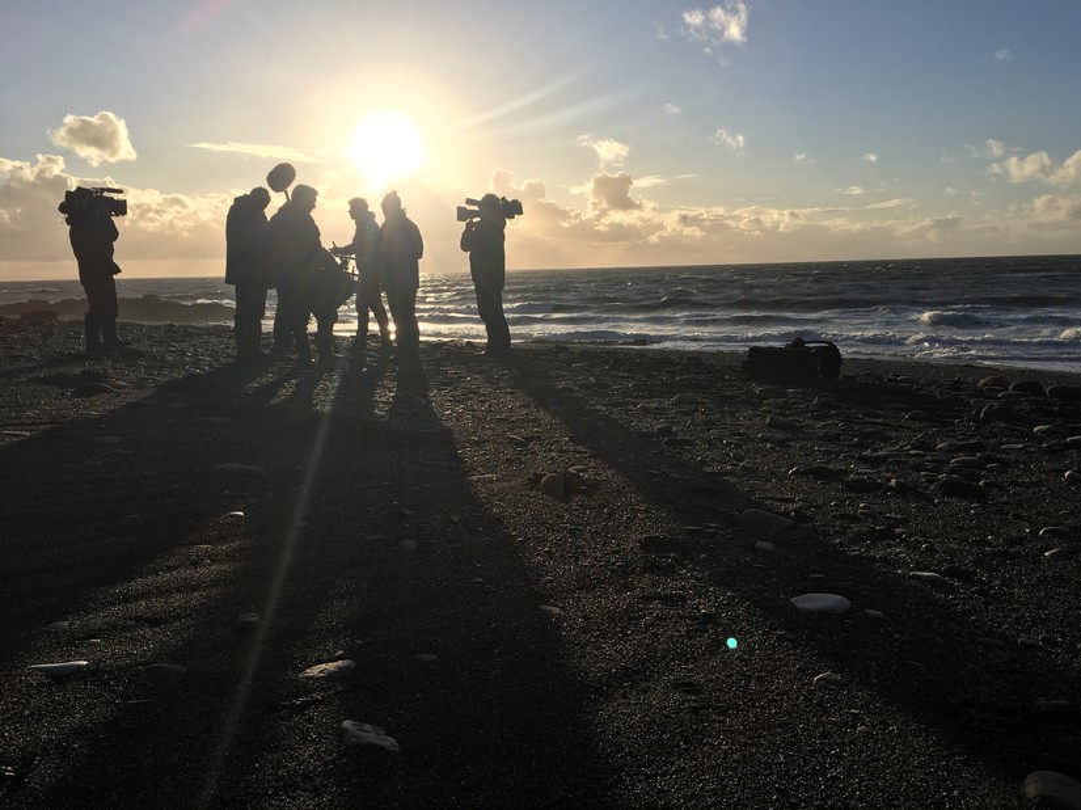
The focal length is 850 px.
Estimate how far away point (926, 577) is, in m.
3.211
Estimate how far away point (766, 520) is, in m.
3.861
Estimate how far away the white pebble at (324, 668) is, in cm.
232.8
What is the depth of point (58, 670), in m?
2.250
